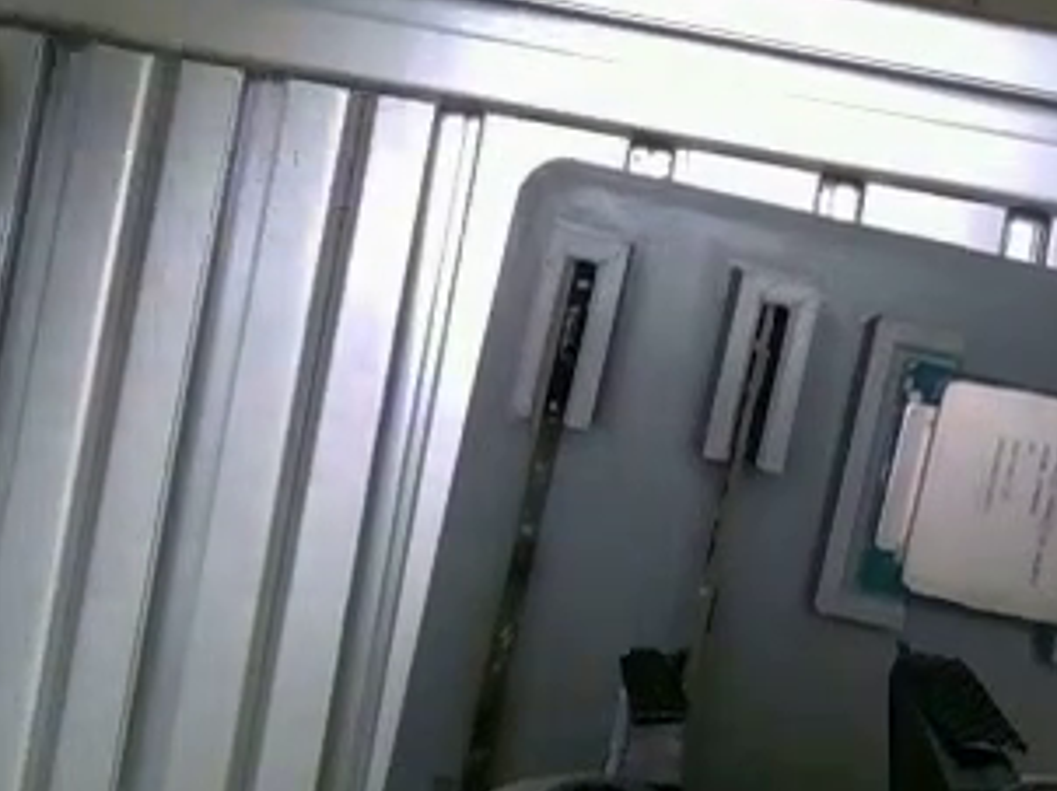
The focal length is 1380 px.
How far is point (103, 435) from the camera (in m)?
0.276
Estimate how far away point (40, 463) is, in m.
0.274
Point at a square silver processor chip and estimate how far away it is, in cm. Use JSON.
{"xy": [1016, 516], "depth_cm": 26.3}
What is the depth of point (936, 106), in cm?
28.8
